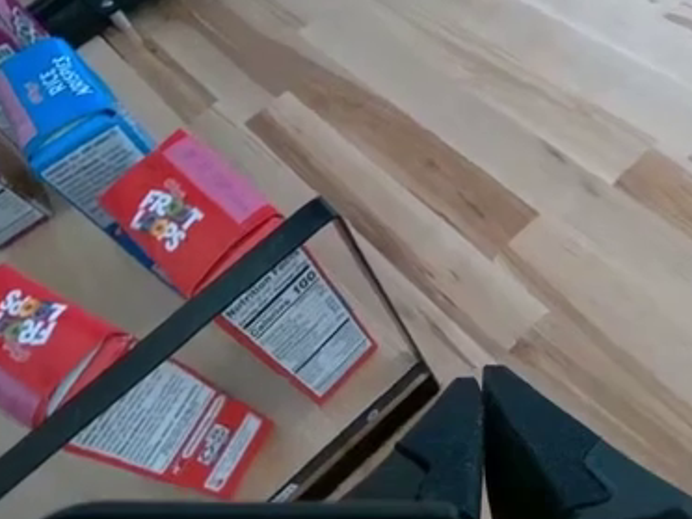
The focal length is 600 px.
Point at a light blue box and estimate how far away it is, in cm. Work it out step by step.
Pixel: (82, 140)
Opposite edges: (54, 186), (132, 121)
Size in the image = sqrt((132 - 54)^2 + (186 - 121)^2) = 102 px
True size ≈ 4.2 cm
Distance = focal length * true size / size in the image = 600 * 4.2 / 102 = 24.7 cm
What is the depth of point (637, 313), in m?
0.34
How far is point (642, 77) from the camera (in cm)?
41.2
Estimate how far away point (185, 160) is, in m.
0.22
